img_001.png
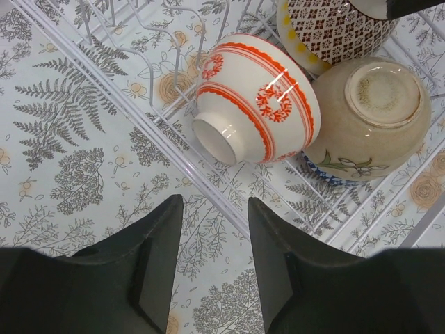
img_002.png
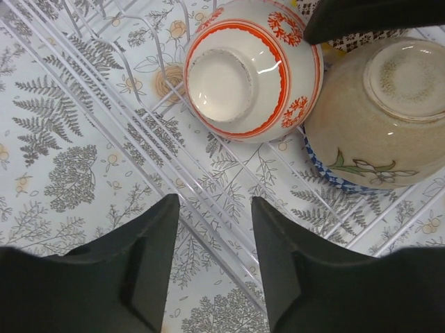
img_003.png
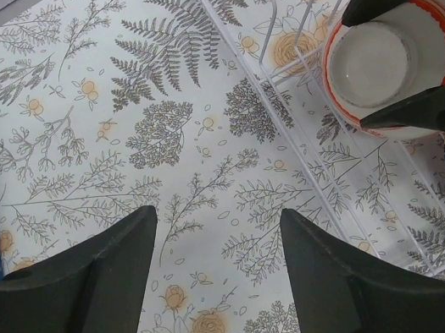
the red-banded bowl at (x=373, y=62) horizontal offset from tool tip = right: 9 cm
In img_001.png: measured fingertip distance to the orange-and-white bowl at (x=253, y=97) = 8 cm
